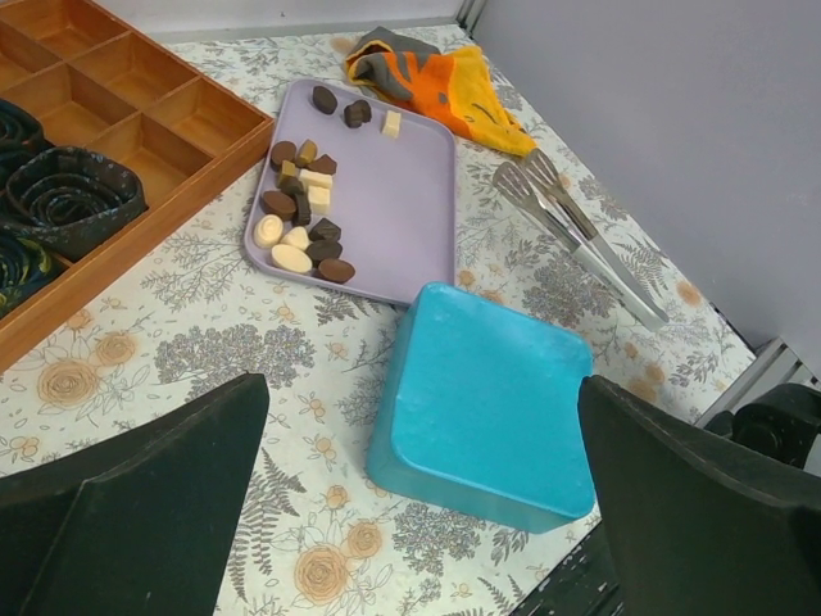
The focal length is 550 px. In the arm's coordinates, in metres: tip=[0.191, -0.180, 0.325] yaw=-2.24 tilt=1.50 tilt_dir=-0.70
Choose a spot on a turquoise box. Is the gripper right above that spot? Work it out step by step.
Turquoise box: at (475, 449)
Spot straight below the gripper: (266, 581)
Offset right in the picture ≈ 0.139 m
Offset up in the picture ≈ 0.095 m
Picture right, in the arm's axes = (cos(yaw), sin(yaw)) = (cos(-2.24), sin(-2.24)) = (-0.620, -0.784)
Picture up, in the arm's axes = (-sin(yaw), cos(yaw)) = (0.784, -0.620)
Move = offset right × picture right + offset up × picture up = 0.139 × (-0.620, -0.784) + 0.095 × (0.784, -0.620) = (-0.012, -0.168) m
Goal = tip + move = (0.191, -0.180) + (-0.012, -0.168) = (0.179, -0.348) m
Distance to move = √((-0.012)² + (-0.168)²) = 0.168 m
Lined up (within 0.02 m)? 0.168 ≥ 0.02, so no
